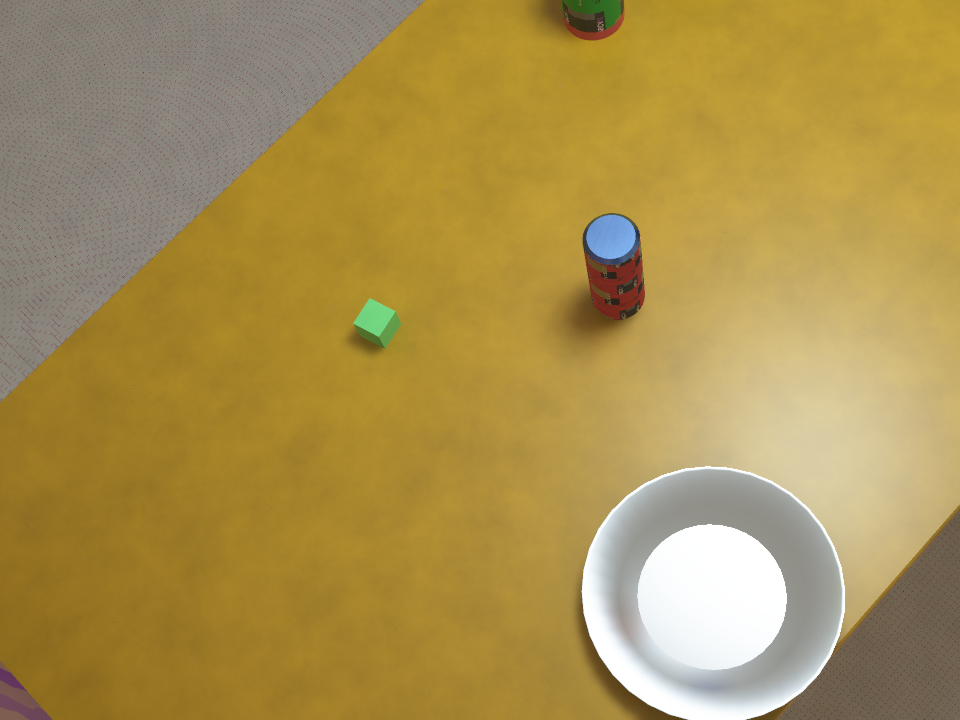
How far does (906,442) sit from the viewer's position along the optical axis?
1382 millimetres

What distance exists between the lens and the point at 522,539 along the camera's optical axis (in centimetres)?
139.7

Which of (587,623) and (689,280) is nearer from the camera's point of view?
(587,623)

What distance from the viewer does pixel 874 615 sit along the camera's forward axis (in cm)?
221.0

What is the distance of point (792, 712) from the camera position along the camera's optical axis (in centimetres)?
217.4

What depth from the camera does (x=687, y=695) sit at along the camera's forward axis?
1.308 metres

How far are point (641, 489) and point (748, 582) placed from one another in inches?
5.05

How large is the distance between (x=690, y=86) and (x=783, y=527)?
488 millimetres

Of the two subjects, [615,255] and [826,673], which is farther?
[826,673]

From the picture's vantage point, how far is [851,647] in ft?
7.209

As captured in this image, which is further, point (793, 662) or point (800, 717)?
point (800, 717)

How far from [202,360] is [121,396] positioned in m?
0.090

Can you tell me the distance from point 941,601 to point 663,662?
102.3cm

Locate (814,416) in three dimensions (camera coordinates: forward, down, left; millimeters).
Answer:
(1403, 54, -317)

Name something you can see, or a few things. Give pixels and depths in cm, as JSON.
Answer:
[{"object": "plate", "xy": [713, 594], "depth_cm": 134.9}]

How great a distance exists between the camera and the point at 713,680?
51.86 inches

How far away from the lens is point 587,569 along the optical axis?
4.439 ft

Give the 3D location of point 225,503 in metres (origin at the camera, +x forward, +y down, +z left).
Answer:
(1.452, 0.141, 0.250)
